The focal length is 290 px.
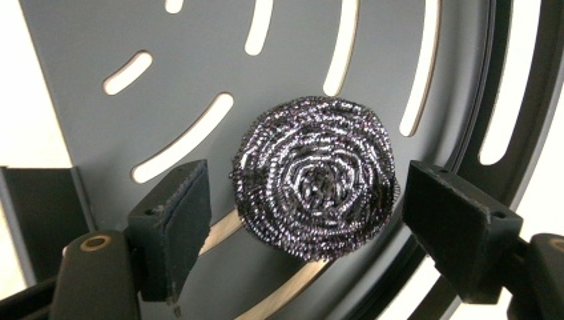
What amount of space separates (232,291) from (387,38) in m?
0.139

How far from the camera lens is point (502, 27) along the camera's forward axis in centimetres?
13.8

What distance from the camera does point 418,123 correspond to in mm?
137

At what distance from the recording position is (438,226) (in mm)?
82

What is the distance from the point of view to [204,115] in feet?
0.431

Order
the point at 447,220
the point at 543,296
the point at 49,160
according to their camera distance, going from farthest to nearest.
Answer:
the point at 49,160 > the point at 447,220 > the point at 543,296

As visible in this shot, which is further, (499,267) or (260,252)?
(260,252)

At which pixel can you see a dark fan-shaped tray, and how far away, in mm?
(87, 54), 129 mm

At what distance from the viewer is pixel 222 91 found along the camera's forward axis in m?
0.132

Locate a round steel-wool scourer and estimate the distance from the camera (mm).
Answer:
(313, 176), 92 mm

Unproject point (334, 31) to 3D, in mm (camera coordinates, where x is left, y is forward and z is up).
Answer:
(-25, 136, 60)

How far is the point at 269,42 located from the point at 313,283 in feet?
0.372

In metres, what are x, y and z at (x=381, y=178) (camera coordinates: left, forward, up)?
(-0.033, 0.095, -0.006)

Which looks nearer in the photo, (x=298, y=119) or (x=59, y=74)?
(x=298, y=119)

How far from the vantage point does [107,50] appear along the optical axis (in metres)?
0.130

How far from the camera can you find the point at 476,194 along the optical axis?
7.4 centimetres

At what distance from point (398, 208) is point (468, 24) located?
0.096m

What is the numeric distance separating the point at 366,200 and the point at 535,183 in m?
0.107

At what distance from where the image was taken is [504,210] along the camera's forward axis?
67mm
